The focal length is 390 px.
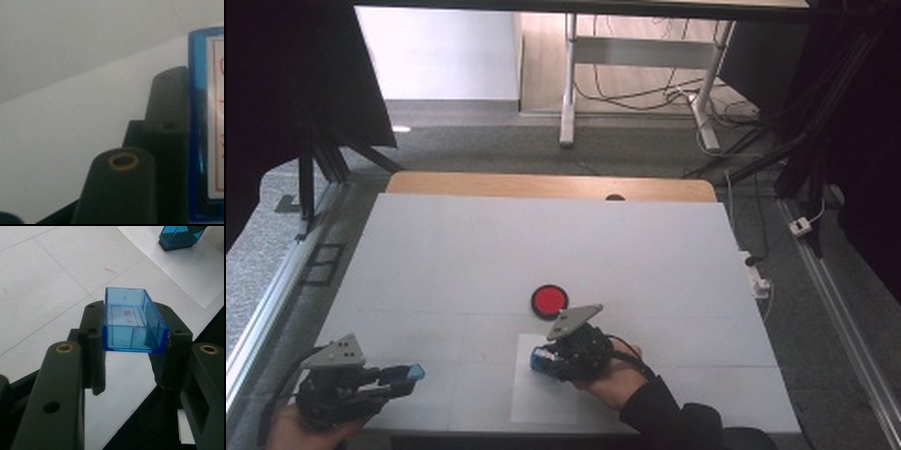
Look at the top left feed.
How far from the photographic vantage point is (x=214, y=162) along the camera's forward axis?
8.3 cm

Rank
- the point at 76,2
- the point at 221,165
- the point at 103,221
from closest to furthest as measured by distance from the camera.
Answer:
the point at 103,221 → the point at 221,165 → the point at 76,2

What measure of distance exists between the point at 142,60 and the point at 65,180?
0.053 meters

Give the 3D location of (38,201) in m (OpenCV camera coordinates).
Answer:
(-0.024, 0.031, 0.145)

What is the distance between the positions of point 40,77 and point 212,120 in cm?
9.3

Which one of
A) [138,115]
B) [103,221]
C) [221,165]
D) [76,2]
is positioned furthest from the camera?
[76,2]

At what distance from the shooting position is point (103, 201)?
6.3 cm

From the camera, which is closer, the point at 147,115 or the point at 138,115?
the point at 147,115

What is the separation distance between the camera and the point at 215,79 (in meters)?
0.088

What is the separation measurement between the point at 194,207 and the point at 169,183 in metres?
0.011

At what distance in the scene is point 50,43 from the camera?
0.166 m

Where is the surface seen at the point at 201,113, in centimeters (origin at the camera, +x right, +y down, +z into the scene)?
(2.0, 0.0, 8.6)

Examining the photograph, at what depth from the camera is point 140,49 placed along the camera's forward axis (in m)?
0.155

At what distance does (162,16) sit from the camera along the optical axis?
0.158 m

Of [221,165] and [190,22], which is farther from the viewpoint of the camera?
[190,22]

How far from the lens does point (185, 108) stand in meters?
0.084

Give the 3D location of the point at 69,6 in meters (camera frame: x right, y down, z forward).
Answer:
(-0.018, -0.045, 0.170)

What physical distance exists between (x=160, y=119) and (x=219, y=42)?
27mm

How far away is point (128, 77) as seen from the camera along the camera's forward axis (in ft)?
0.499

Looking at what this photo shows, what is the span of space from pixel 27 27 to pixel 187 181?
0.382ft

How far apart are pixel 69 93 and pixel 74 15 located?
0.036 meters

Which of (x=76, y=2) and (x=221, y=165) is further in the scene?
(x=76, y=2)

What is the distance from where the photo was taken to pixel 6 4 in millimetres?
178
